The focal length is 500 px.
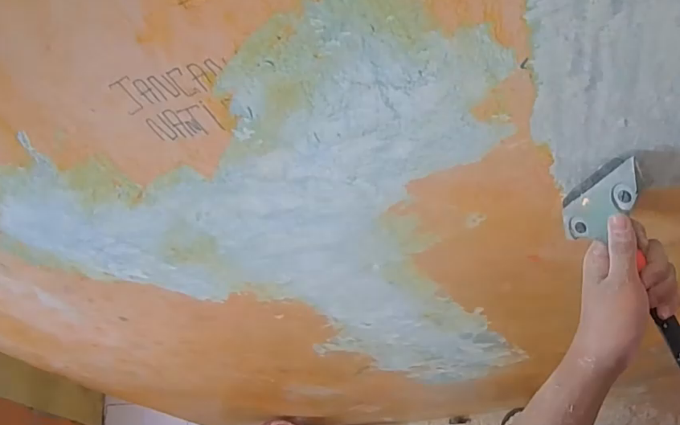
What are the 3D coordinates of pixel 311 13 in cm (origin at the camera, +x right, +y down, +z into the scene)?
(-2.2, -11.0, 26.3)

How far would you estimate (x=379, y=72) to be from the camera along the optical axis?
29.7 cm

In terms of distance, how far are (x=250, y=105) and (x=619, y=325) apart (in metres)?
0.315

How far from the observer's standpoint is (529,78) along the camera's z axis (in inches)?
11.22

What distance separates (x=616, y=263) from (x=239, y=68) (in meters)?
0.307

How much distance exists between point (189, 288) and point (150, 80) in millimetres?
347

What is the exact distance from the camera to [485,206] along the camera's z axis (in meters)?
0.414

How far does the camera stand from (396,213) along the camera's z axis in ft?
1.411

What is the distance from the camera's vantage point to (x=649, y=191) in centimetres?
37.0

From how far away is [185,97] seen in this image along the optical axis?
32.5 cm

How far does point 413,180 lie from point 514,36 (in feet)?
0.512

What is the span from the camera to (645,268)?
337 mm

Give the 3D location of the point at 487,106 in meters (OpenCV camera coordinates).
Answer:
(0.094, -0.071, 0.311)

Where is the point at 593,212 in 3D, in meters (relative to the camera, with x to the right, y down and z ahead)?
(0.204, -0.003, 0.366)

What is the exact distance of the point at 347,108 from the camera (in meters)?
0.326

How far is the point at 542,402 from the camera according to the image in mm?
359
